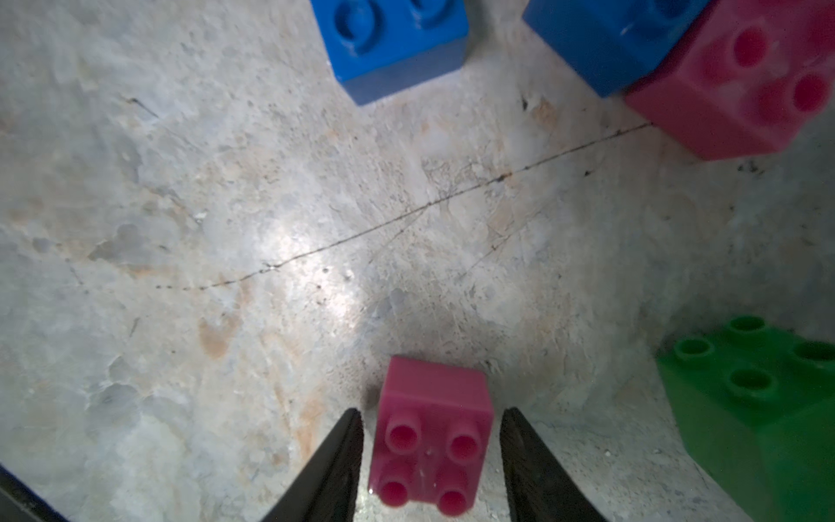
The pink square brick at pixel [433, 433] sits 8 cm from the camera.
